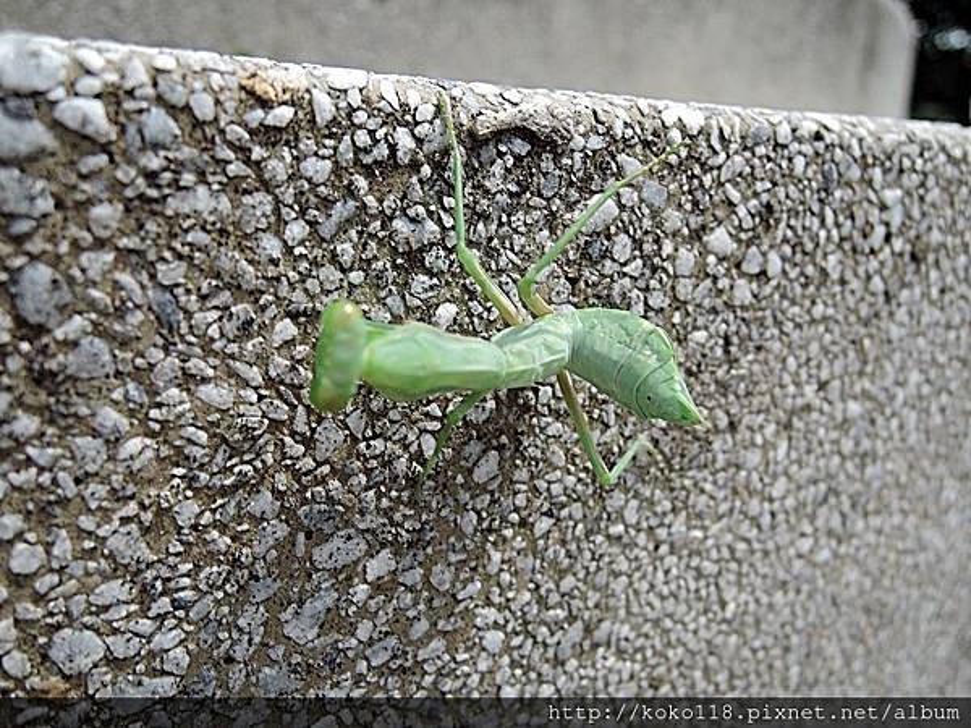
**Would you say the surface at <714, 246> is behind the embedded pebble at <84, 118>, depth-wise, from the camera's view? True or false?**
True

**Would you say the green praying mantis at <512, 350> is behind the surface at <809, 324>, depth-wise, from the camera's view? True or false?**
False

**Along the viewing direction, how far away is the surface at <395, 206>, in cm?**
18.5 cm

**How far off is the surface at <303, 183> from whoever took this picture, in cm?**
17.6 cm

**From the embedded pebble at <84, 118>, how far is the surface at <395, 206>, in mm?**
42 mm

